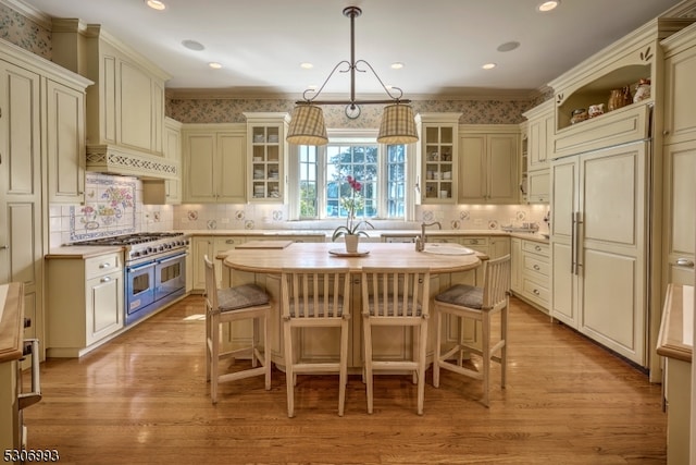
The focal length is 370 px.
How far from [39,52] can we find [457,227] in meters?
5.21

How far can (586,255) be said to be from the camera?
324cm

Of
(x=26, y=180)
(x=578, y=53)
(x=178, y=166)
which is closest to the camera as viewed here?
(x=26, y=180)

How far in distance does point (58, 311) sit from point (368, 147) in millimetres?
4264

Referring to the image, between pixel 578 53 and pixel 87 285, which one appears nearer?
pixel 87 285

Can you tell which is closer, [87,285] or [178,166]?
[87,285]

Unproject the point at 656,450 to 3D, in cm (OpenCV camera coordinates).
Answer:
(159, 112, 189)

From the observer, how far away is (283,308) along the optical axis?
218 centimetres

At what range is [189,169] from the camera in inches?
209

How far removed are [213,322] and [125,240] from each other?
7.30 feet

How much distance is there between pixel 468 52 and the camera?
3.98 meters

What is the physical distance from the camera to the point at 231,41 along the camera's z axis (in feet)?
12.3

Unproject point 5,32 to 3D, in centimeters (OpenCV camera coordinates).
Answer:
(-274, -160, 294)

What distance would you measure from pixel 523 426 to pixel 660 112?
230 centimetres

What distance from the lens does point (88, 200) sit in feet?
12.4

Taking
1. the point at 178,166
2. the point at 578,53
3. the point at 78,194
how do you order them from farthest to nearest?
1. the point at 178,166
2. the point at 578,53
3. the point at 78,194

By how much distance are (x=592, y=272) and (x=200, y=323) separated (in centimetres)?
380

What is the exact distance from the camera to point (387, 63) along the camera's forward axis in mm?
4289

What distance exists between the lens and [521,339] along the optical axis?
11.4ft

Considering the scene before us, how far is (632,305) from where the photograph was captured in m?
2.75

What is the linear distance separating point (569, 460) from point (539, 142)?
12.6 ft

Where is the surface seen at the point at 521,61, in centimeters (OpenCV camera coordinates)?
(199, -196, 421)

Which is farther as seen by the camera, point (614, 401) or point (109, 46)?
point (109, 46)
